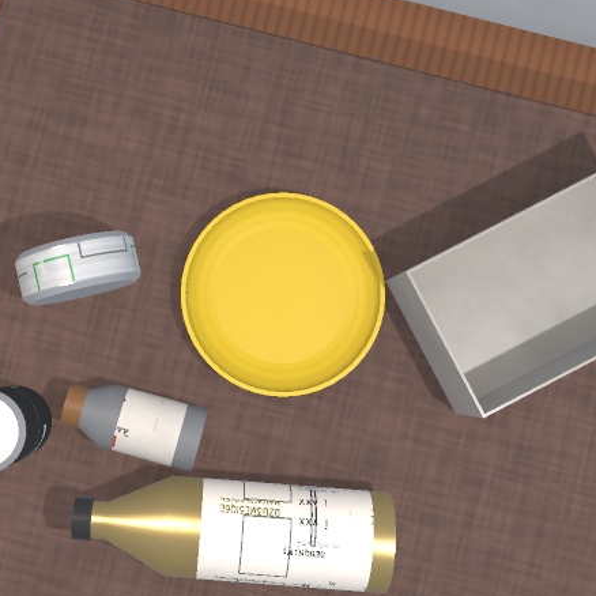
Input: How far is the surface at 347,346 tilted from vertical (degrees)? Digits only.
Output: 58
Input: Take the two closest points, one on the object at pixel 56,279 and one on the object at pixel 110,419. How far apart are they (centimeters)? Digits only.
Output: 6.1
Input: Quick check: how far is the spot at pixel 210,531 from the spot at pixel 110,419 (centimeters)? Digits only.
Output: 10.4
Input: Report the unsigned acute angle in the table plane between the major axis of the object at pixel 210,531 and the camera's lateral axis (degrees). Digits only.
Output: 4
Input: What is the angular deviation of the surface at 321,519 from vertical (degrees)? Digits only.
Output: 61
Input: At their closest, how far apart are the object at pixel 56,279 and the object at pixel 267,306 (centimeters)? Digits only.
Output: 3.3
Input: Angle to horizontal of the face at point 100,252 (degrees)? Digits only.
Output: 28
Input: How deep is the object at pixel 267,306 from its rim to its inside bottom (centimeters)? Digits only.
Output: 1.7
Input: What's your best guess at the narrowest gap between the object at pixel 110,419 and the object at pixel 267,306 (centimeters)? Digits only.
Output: 2.6
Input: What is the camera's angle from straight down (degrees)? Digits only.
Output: 6
